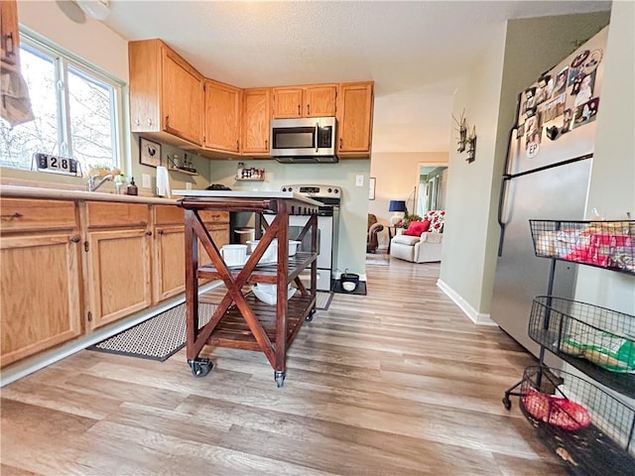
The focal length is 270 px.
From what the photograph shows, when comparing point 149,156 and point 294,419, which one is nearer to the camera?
point 294,419

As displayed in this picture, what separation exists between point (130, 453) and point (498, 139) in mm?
2771

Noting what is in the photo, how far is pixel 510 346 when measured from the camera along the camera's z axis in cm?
181

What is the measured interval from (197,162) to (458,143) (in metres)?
3.11

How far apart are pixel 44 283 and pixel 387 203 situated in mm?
6487

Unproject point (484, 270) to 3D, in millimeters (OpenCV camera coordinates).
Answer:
(1353, 261, 2191)

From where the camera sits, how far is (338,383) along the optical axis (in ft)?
4.42

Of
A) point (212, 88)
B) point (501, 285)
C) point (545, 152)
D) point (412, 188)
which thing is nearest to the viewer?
point (545, 152)

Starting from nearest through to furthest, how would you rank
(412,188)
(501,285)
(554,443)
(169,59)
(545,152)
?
(554,443) → (545,152) → (501,285) → (169,59) → (412,188)

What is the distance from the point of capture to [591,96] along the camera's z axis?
124cm

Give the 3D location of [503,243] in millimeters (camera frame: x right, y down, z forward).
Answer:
(1348, 40, 1962)

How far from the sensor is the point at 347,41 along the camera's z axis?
231 cm

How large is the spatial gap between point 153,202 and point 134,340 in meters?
0.96

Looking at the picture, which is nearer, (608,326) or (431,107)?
(608,326)

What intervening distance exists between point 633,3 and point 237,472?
2.23 meters

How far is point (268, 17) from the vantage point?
2053mm

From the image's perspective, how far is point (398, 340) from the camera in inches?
72.3

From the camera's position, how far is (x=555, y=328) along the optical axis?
4.35 feet

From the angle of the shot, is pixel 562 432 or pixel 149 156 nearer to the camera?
pixel 562 432

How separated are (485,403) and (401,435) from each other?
1.60ft

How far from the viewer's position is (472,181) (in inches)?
101

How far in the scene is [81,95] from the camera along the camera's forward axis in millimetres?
2168

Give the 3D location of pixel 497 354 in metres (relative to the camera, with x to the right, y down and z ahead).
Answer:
(1.13, 0.73, 1.69)
